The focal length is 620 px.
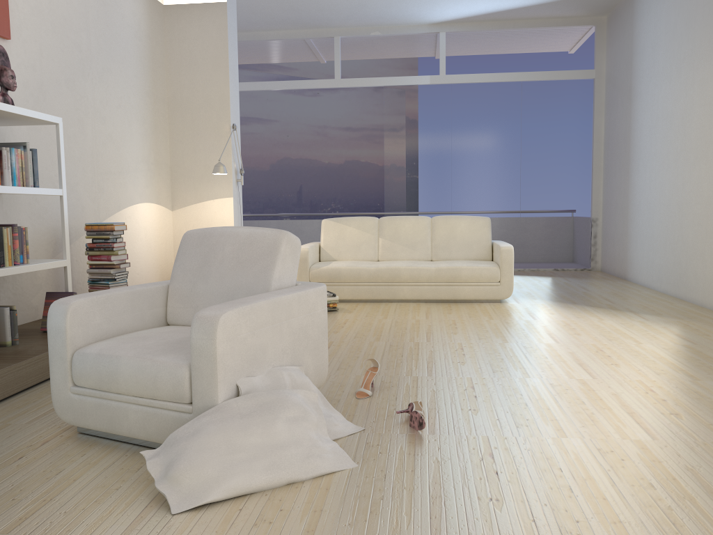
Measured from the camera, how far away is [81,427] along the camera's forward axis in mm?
2591

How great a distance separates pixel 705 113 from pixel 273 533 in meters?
5.57

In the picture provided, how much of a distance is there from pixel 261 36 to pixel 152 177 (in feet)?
12.4

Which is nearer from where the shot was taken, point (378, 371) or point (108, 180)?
point (378, 371)

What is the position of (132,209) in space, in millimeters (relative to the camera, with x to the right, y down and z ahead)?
(-2172, -564, 5991)

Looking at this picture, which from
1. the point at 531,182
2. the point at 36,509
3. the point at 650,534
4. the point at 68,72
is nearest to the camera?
the point at 650,534

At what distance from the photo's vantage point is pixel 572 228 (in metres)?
9.00

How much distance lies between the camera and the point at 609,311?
18.2ft

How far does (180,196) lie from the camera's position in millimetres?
6904

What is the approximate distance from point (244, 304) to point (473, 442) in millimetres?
1061

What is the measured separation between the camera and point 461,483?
6.91ft

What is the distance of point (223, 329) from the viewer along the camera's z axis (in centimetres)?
225

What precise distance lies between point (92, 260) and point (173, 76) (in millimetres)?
2819

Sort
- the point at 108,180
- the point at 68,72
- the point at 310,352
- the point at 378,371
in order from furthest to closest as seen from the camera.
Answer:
the point at 108,180, the point at 68,72, the point at 378,371, the point at 310,352

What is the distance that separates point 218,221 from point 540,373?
4.41 meters

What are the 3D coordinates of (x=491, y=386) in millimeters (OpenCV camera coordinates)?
(709, 625, 3234)

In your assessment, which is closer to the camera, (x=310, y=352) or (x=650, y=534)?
(x=650, y=534)

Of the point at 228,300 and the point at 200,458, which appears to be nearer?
the point at 200,458

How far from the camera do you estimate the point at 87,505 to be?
6.50ft

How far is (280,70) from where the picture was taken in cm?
1445

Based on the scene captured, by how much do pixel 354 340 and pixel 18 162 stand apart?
2.44 m

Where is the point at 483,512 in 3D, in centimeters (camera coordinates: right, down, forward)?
(39, 75, 190)

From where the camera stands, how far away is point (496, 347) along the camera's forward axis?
13.6ft
